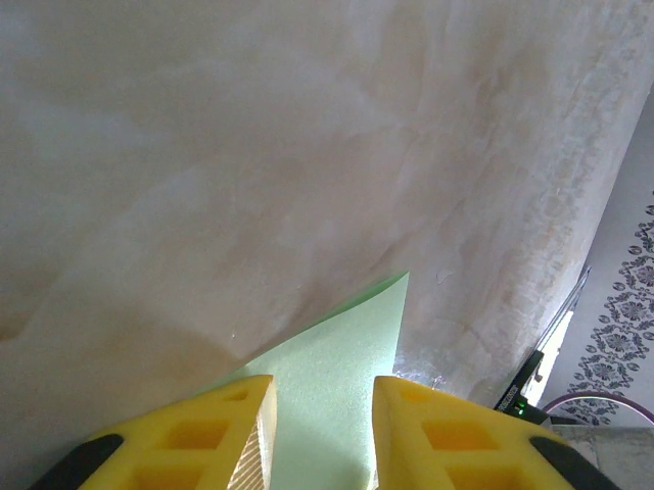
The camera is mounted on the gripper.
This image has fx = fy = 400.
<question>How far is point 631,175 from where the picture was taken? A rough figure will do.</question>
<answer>51 cm</answer>
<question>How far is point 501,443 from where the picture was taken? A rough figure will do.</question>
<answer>6 cm</answer>
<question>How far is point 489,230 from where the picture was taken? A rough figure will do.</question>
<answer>18 cm</answer>
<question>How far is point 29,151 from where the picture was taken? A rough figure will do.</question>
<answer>5 cm</answer>
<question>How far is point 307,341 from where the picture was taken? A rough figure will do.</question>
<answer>10 cm</answer>
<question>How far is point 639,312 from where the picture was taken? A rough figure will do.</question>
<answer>57 cm</answer>
